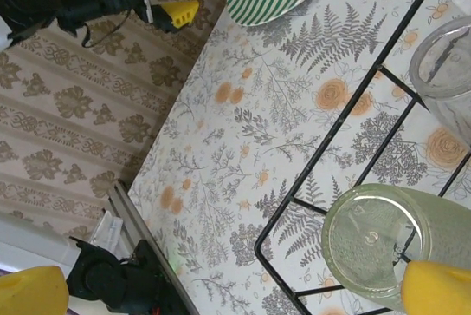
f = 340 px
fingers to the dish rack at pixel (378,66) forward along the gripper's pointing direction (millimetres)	159
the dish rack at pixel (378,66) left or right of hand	right
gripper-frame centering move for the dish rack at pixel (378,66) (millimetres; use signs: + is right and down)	[100, -27]
